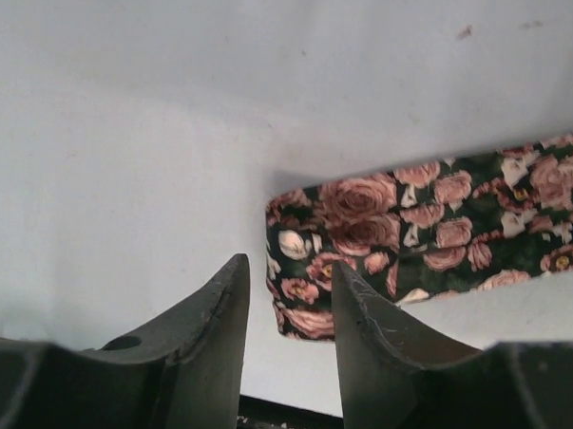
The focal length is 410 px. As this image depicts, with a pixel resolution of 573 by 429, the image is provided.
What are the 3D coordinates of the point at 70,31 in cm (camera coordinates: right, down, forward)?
(-9.9, -8.4, 19.0)

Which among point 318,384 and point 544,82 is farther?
point 318,384

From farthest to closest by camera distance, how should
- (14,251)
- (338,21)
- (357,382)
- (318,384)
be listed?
(318,384) > (14,251) > (338,21) > (357,382)

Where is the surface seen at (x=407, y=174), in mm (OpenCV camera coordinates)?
(62, -21, 209)

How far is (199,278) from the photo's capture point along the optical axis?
0.240m

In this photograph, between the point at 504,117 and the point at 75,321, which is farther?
the point at 75,321

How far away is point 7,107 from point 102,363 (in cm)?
21.1

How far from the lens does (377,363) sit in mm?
67

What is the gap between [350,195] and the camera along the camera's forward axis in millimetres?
213

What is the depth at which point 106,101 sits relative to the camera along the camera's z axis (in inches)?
7.93

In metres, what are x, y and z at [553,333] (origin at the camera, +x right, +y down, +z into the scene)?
(0.170, 0.076, 0.253)

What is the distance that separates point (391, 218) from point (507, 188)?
2.48 inches

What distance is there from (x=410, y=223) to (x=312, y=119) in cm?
7.7

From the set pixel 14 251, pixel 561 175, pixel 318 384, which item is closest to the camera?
pixel 561 175

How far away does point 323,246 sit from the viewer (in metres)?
0.190

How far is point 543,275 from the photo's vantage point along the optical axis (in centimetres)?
22.6

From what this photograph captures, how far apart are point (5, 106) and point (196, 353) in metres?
0.197

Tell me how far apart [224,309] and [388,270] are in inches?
5.35

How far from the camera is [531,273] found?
0.733ft

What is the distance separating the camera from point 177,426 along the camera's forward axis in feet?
0.207

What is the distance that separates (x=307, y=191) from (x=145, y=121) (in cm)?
8.9

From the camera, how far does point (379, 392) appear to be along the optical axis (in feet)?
0.213
